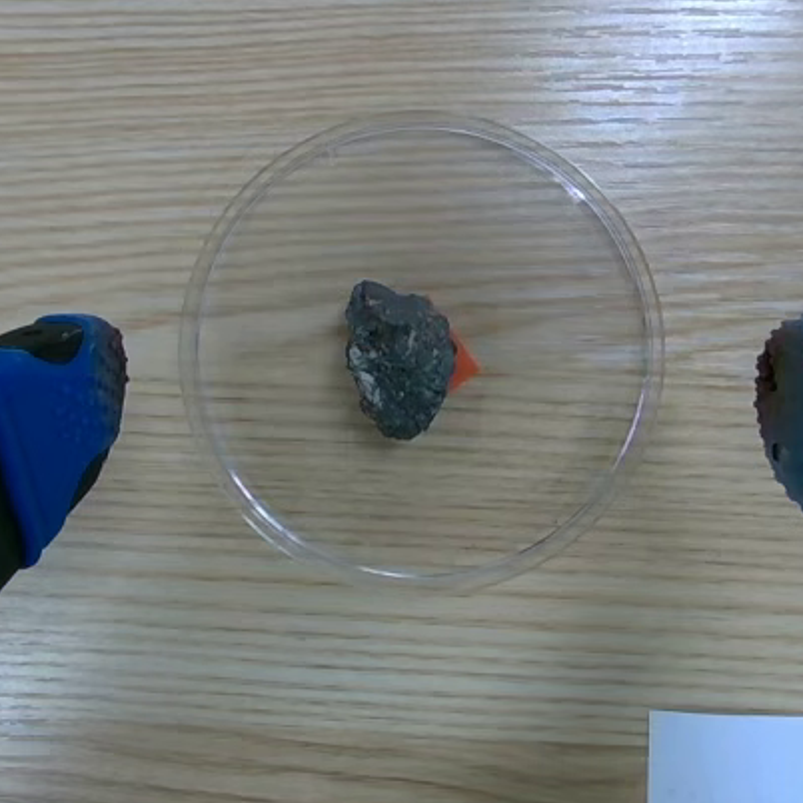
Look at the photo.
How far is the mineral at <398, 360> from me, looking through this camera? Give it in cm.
Close to 14.2 centimetres.
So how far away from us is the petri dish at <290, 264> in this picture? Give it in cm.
Depth: 15.9 centimetres.
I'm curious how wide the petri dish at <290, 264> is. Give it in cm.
9.6 centimetres or so.
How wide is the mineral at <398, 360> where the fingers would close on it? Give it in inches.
Around 0.8 inches across.
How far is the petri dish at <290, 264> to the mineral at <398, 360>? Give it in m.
~0.033 metres
